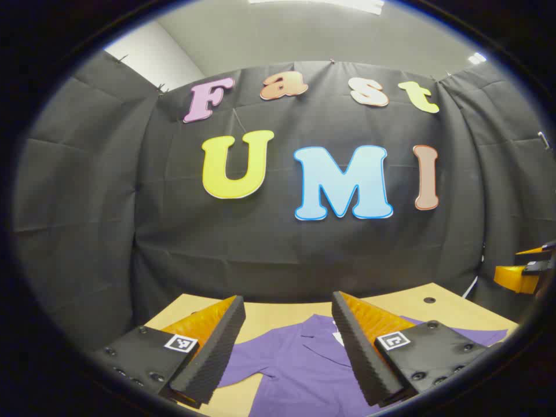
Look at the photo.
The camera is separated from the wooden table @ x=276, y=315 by 55 centimetres.
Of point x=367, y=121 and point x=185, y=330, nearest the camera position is point x=185, y=330.
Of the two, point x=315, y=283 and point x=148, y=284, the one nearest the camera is point x=315, y=283.
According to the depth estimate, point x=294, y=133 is 78 centimetres from the camera.
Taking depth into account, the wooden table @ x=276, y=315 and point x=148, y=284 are 85 centimetres apart.
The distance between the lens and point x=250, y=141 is 81 centimetres.
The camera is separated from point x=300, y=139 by 77 centimetres.
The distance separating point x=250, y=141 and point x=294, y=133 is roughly 21 centimetres.
